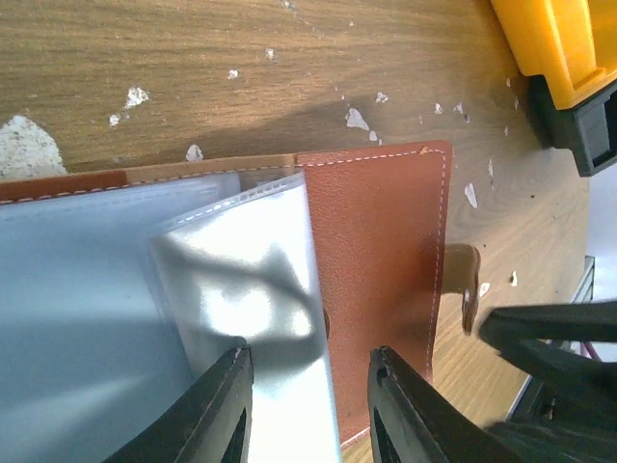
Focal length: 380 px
What's the 3D distance the surface at (164,107) to the surface at (522,48)?
Answer: Around 23.7 centimeters, point to point.
What's the 3D distance the surface at (375,176) to the surface at (119,272)?
Answer: Around 8.0 centimeters, point to point.
What's the 3D distance the surface at (321,21) to the surface at (31,397)?
Answer: Around 12.5 centimeters, point to point.
Work out how far the surface at (119,272) is from the camera's viewpoint.
Answer: 7.6 centimeters, roughly.
Is the surface at (164,107) nearer to the camera than the surface at (375,176), or the other way round?
Answer: The surface at (164,107) is closer to the camera.
In this picture, how far from the camera is the surface at (18,223)?
Answer: Close to 6.6 centimeters.
